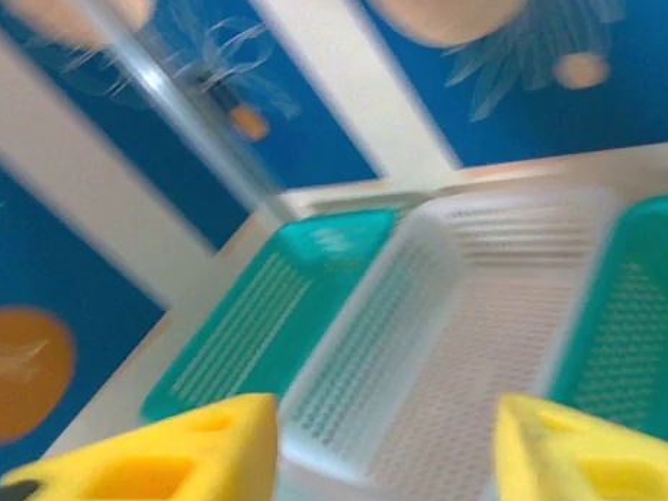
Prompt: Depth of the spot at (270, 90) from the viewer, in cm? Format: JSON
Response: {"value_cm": 74.6}

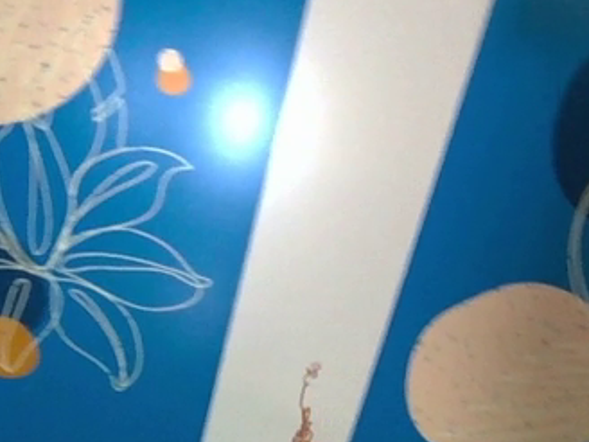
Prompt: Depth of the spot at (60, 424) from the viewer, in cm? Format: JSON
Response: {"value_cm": 62.3}

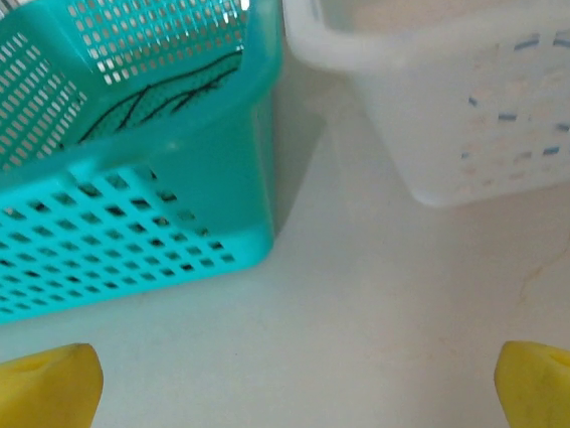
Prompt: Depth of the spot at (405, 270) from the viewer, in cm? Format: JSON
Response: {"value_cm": 17.6}

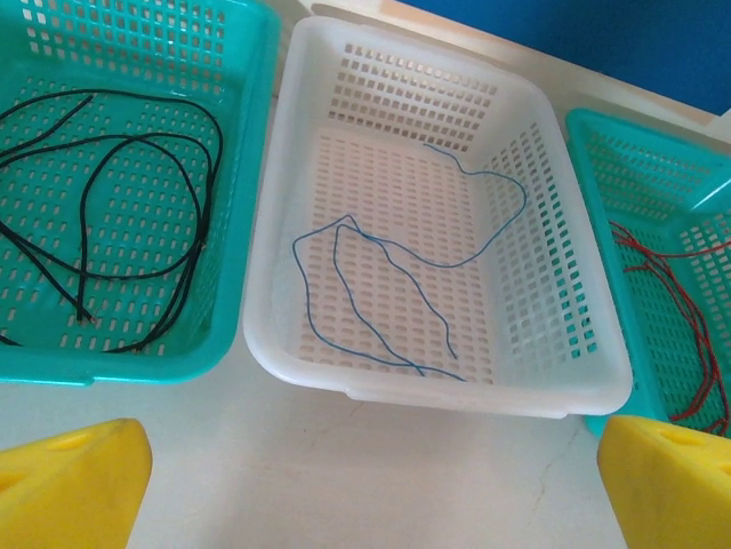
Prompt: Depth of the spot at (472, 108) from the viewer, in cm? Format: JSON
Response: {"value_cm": 47.9}

